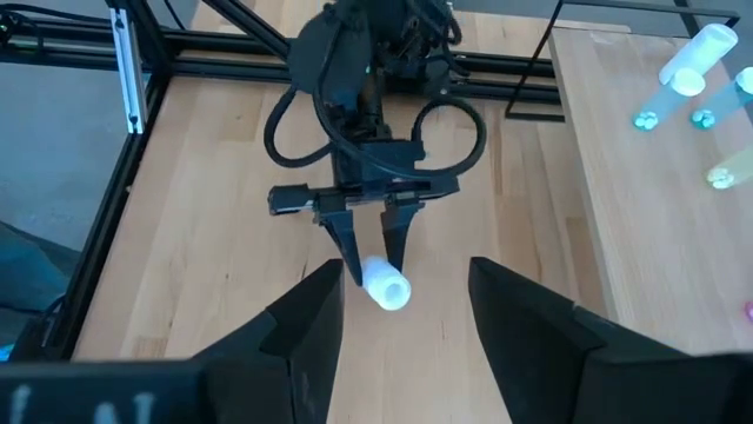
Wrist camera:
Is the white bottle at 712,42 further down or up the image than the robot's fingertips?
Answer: up
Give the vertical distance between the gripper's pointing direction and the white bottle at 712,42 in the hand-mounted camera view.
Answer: up by 7.9cm
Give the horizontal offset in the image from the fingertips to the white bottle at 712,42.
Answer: right by 31.5cm
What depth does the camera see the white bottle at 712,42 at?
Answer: approx. 35.9cm
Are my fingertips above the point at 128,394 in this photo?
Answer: yes
